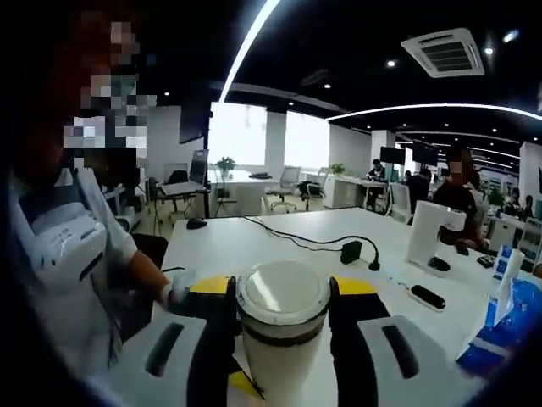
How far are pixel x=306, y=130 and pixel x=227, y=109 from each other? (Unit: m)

Approximately 2.57 meters.

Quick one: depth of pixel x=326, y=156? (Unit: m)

Approximately 5.78 meters.

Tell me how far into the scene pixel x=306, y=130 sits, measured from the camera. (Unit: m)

Approximately 5.43 meters.

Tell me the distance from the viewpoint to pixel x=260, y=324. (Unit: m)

Approximately 0.08 meters.

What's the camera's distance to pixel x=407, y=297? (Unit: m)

Approximately 0.32 meters.

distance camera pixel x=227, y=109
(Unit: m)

Approximately 4.41 meters.

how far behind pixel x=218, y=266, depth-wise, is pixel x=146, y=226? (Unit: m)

Approximately 1.77 meters.

